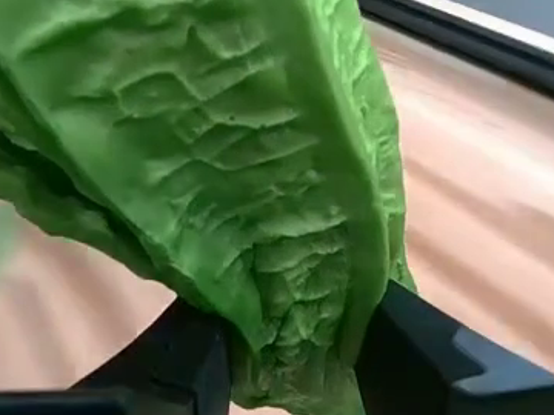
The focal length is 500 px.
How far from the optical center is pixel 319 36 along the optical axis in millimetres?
64

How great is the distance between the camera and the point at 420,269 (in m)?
0.329

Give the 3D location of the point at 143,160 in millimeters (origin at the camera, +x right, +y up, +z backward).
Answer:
(-19, 7, -69)

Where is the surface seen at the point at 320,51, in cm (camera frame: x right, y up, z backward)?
(0.6, 2.0, -6.5)

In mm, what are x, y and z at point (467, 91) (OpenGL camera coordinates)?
(139, 85, -372)

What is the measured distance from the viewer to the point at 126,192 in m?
0.068

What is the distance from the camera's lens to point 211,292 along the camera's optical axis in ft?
0.251

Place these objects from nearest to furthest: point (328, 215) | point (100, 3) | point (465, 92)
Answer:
1. point (100, 3)
2. point (328, 215)
3. point (465, 92)

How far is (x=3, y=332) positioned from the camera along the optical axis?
45.1 cm

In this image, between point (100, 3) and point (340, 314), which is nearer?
point (100, 3)

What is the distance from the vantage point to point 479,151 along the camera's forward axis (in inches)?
13.74

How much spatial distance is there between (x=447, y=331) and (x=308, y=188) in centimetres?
2.9

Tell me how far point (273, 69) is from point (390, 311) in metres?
0.043

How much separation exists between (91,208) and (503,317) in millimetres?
283

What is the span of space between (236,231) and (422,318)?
0.105 feet

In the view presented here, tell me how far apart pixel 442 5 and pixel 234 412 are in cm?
34.5

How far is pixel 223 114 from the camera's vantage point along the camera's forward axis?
68 mm

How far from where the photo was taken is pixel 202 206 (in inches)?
2.94

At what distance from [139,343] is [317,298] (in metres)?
0.031

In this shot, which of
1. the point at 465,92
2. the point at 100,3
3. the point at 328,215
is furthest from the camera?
the point at 465,92

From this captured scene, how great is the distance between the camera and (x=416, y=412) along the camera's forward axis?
0.068 metres

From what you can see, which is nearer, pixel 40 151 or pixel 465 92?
pixel 40 151
